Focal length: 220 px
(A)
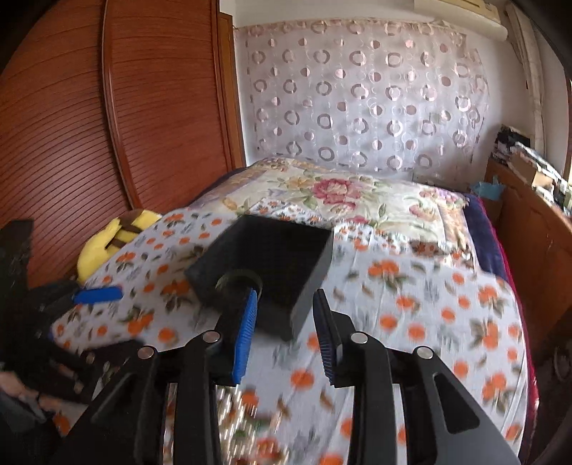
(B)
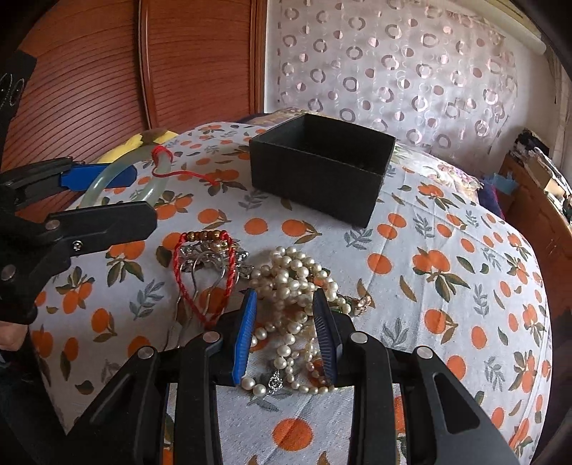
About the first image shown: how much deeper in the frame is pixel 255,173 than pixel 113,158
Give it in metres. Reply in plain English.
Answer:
Pixel 255,173 is more remote from the camera than pixel 113,158 by 0.60 m.
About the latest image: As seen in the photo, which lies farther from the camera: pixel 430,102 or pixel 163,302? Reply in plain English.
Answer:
Of pixel 430,102 and pixel 163,302, the one farther from the camera is pixel 430,102.
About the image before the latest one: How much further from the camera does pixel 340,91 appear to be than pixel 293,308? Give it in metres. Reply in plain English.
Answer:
Along the depth axis, pixel 340,91 lies beyond pixel 293,308 by 1.39 m.
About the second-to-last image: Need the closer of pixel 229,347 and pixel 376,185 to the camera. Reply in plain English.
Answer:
When pixel 229,347 and pixel 376,185 are compared by distance to the camera, the closer is pixel 229,347.
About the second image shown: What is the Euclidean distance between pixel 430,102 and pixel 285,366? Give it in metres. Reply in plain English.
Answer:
Straight-line distance, pixel 430,102 to pixel 285,366: 2.12 m.
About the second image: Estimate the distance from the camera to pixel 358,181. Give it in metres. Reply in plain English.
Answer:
Pixel 358,181 sits 0.16 m from the camera.
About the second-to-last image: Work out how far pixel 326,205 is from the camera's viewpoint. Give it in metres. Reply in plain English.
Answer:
The depth of pixel 326,205 is 0.99 m.
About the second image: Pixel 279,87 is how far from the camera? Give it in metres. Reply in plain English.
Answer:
The camera sees pixel 279,87 at a depth of 1.86 m.
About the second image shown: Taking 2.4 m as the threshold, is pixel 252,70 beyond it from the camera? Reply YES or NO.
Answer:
NO
